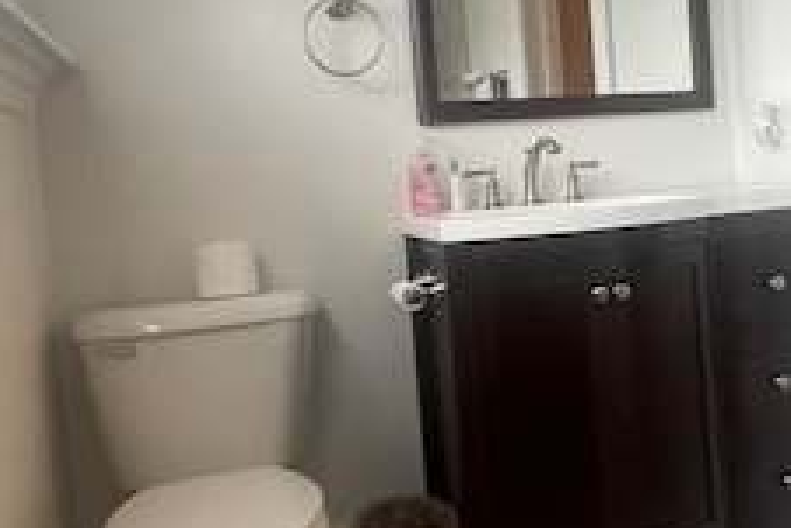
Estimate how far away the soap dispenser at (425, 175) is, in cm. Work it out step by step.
Endpoints: (426, 142), (427, 216)
True span ~ 16.8 cm
Apparent span = sqrt((427 - 426)**2 + (216 - 142)**2) = 74 px
Focal length ~ 880 px
Distance from the camera = focal length * true span / apparent span = 880 * 16.8 / 74 = 199.8 cm
